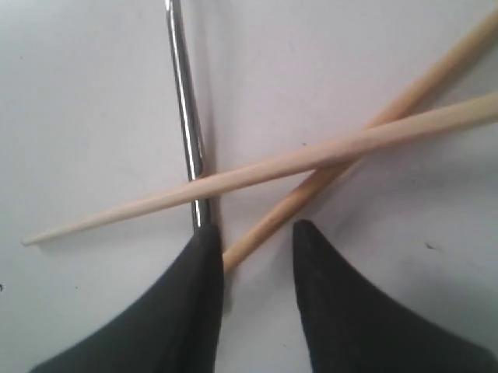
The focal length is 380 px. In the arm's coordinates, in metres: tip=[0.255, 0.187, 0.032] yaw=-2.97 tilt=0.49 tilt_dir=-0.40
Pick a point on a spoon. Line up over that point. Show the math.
Spoon: at (185, 116)
Spot straight below the gripper: (272, 249)
Error right in the picture ≈ -0.035 m
Error up in the picture ≈ 0.049 m
Picture right, in the arm's axes = (cos(yaw), sin(yaw)) = (cos(-2.97), sin(-2.97)) = (-0.985, -0.171)
Picture up, in the arm's axes = (-sin(yaw), cos(yaw)) = (0.171, -0.985)
Move = error right × picture right + error up × picture up = -0.035 × (-0.985, -0.171) + 0.049 × (0.171, -0.985) = (0.043, -0.042) m
New position = tip + move = (0.255, 0.187) + (0.043, -0.042) = (0.298, 0.145) m
Distance to move = √(0.043² + (-0.042)²) = 0.060 m
Lined up before the move (within 0.02 m)? 0.060 ≥ 0.02, so no
